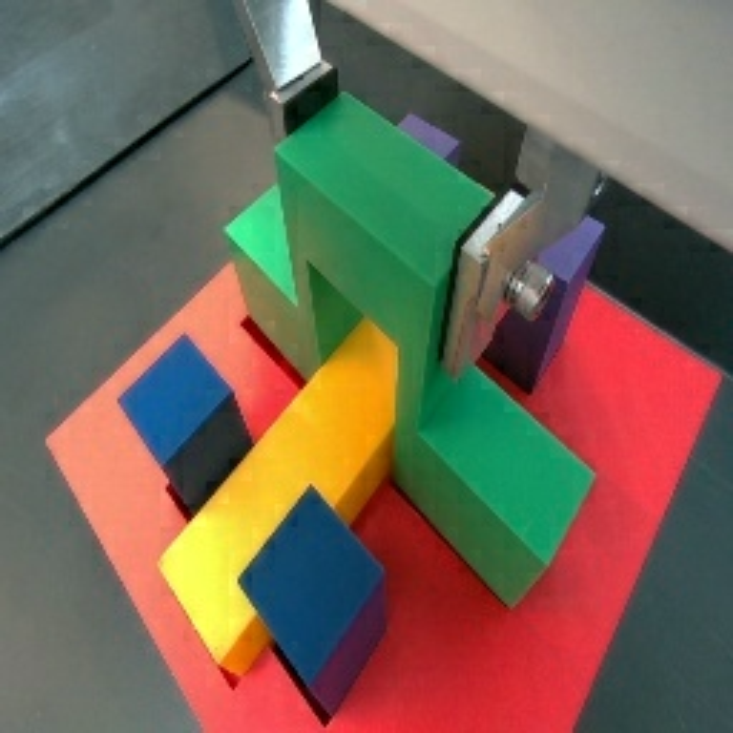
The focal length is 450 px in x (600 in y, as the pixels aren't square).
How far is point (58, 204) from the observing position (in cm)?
38.7

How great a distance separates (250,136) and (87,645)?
32.3cm

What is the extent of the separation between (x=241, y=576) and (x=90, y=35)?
16.86 inches

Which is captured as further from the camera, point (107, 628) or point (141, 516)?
point (107, 628)

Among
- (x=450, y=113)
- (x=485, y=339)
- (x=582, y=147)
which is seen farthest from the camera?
(x=450, y=113)

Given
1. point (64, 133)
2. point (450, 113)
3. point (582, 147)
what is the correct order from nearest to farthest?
point (582, 147) < point (450, 113) < point (64, 133)

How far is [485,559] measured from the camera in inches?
6.40

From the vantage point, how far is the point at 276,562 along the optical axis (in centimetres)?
12.8

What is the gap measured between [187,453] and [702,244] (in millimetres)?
277

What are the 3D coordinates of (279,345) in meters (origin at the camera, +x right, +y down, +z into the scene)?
(-0.040, -0.008, 0.225)

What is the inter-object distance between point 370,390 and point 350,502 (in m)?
0.034

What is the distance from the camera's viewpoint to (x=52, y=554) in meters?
0.246

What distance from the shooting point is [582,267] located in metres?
0.175

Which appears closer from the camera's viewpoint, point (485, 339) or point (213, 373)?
point (485, 339)

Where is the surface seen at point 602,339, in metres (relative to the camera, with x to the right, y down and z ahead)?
(0.121, -0.010, 0.219)

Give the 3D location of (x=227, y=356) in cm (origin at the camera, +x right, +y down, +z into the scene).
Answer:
(-6.7, -0.4, 23.0)

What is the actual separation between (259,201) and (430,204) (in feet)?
0.360

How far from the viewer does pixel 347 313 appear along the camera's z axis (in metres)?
0.190

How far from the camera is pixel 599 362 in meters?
0.213

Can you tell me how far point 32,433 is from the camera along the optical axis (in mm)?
281

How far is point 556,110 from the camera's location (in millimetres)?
70

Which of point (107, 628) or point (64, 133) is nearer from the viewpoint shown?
point (107, 628)

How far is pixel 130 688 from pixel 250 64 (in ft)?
1.415
